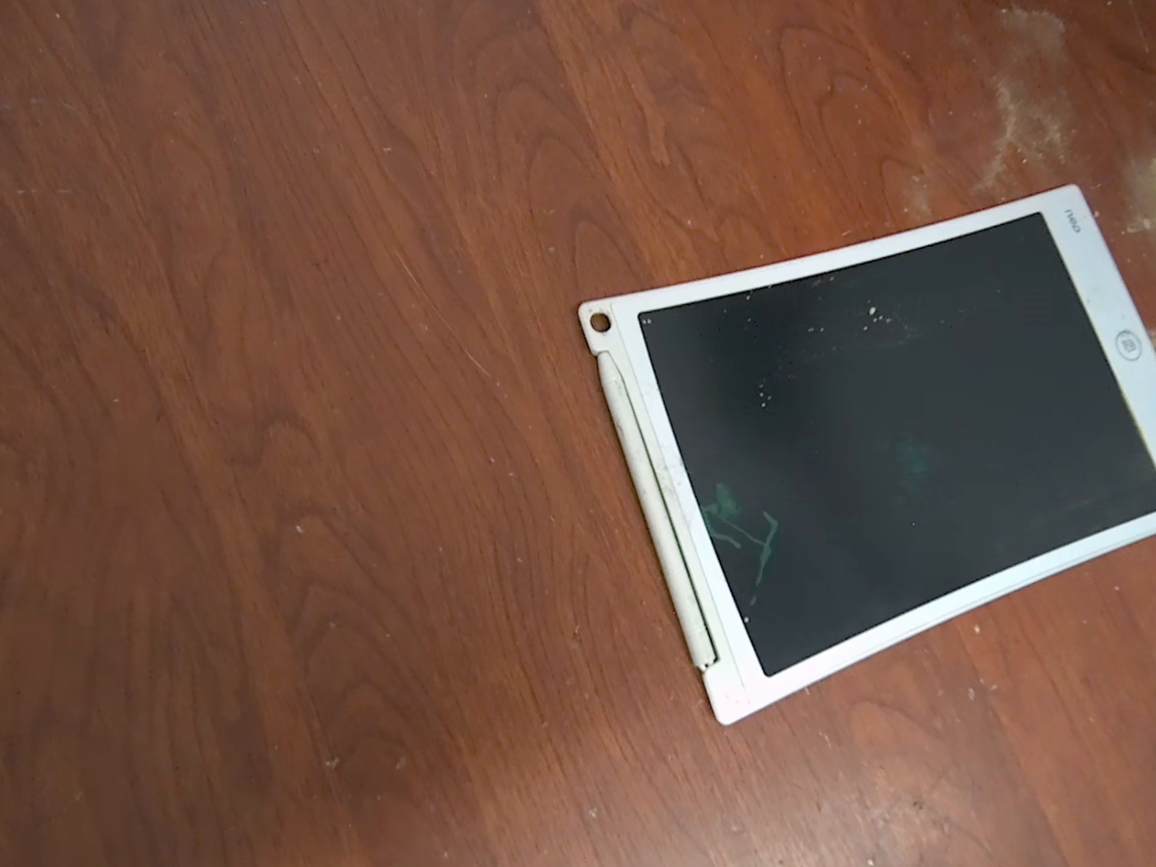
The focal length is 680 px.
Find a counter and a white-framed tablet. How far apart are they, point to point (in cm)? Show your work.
Counter: at (117, 430), depth ≈ 22.8 cm
White-framed tablet: at (902, 450), depth ≈ 27.8 cm
Gap across the image ≈ 28.2 cm
Depth gap = 27.8 − 22.8 = 5.0 cm
Distance = √(gap across the image² + depth gap²) = √(28.2² + 5.0²) = 28.6 cm
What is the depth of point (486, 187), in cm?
27.0
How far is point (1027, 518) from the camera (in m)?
0.284
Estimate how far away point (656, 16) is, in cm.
30.2
